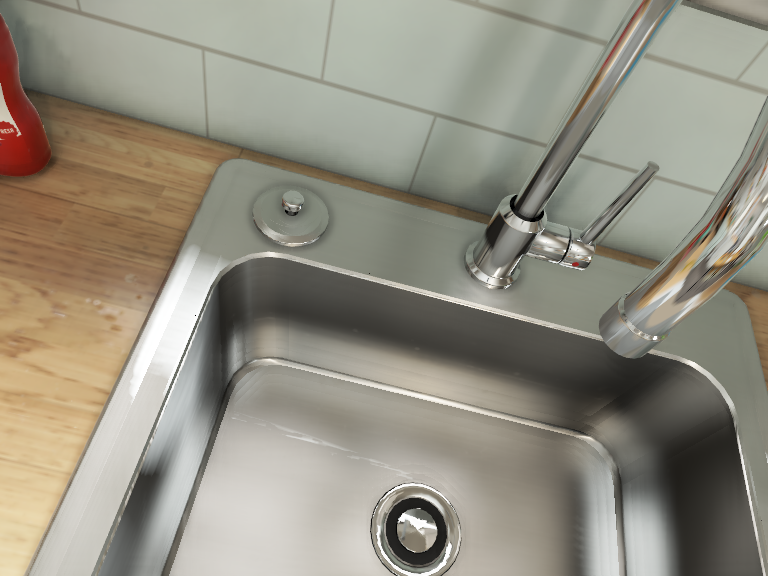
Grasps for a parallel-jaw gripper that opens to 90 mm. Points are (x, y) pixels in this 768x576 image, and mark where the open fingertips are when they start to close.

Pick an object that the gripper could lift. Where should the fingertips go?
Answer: [[239, 210], [339, 222]]

